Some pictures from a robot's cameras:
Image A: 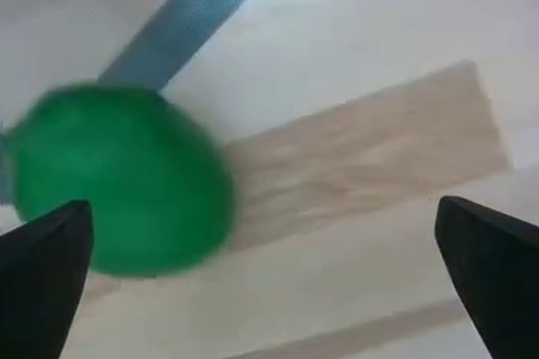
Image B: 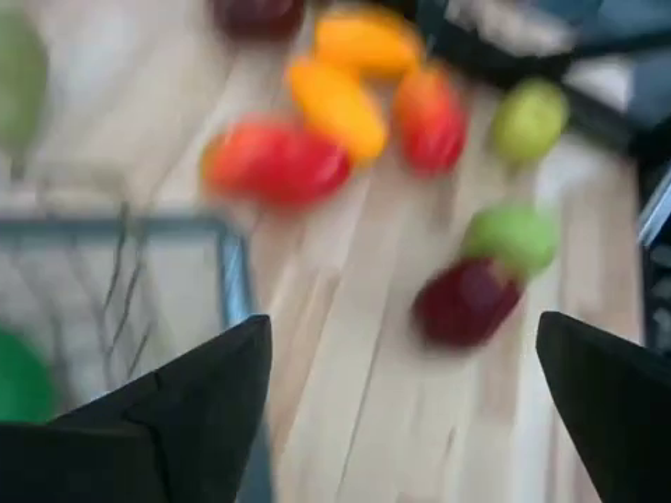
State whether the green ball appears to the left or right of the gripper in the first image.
Left
